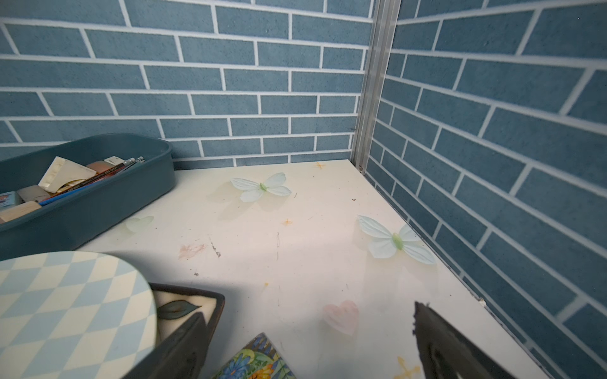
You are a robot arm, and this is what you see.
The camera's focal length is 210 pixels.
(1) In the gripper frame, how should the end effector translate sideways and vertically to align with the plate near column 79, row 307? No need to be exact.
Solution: Move 0.19 m to the left and 0.07 m down.
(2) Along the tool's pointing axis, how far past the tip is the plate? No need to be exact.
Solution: Still 0.06 m.
